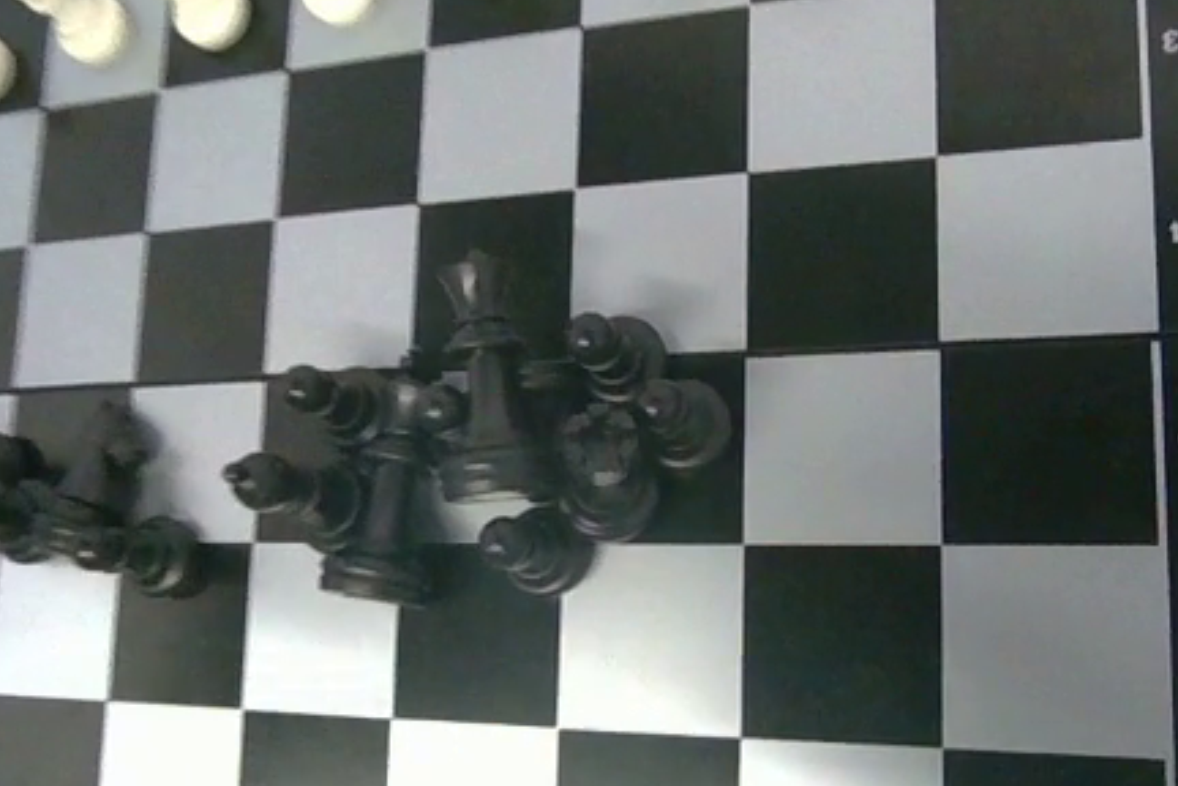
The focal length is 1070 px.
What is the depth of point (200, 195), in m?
0.22
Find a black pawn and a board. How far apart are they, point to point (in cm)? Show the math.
Black pawn: pixel (533, 549), depth ≈ 17.1 cm
Board: pixel (884, 162), depth ≈ 17.8 cm
Offset across the image ≈ 8.7 cm
Depth offset = 17.8 - 17.1 = 0.7 cm
Total distance = √(offset across the image² + depth offset²) = √(8.7² + 0.7²) = 8.7 cm
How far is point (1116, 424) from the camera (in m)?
0.16
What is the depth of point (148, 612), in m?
0.21
